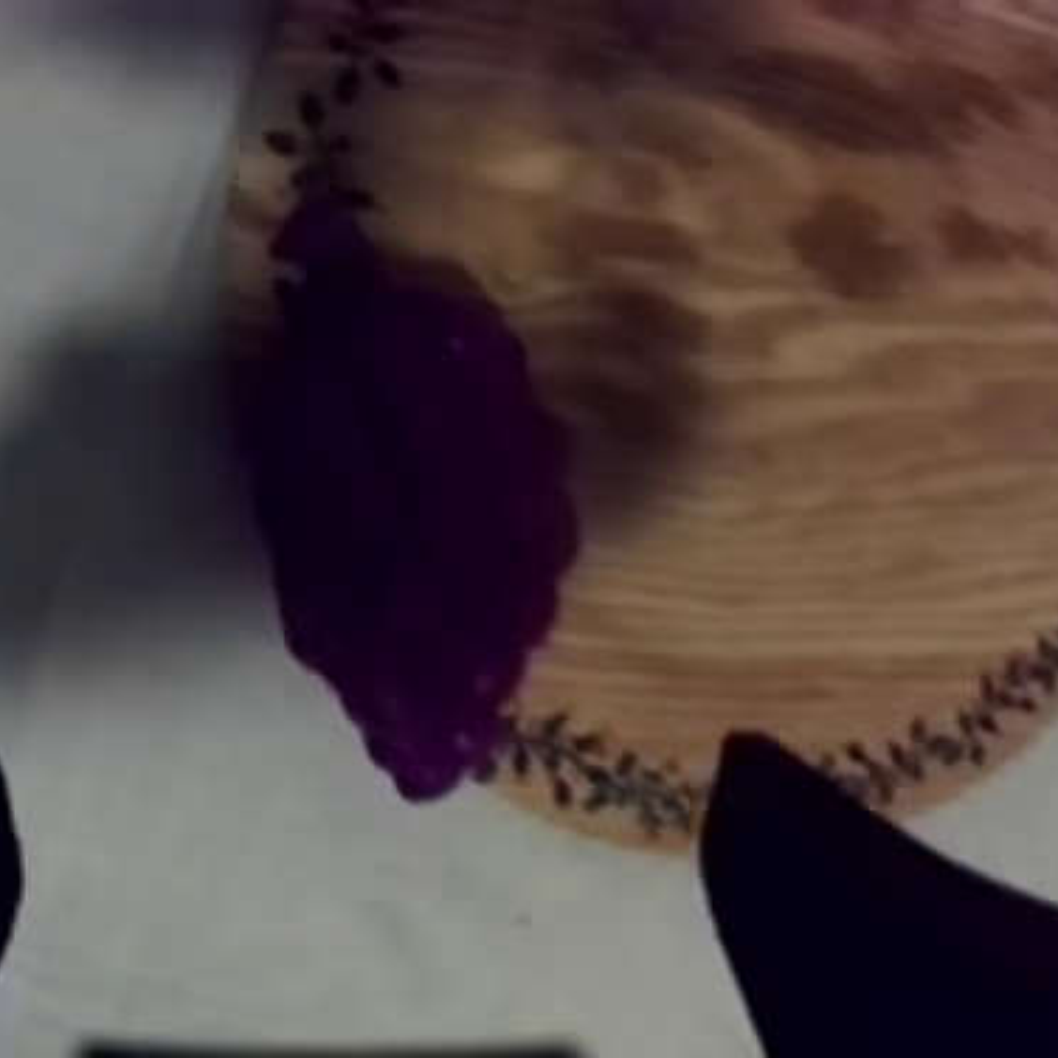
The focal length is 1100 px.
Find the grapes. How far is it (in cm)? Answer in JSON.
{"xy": [415, 536], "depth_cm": 20.7}
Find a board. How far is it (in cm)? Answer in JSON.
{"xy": [890, 367], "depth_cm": 26.5}
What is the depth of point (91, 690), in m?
0.26
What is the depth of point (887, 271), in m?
0.26
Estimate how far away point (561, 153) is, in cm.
24.1
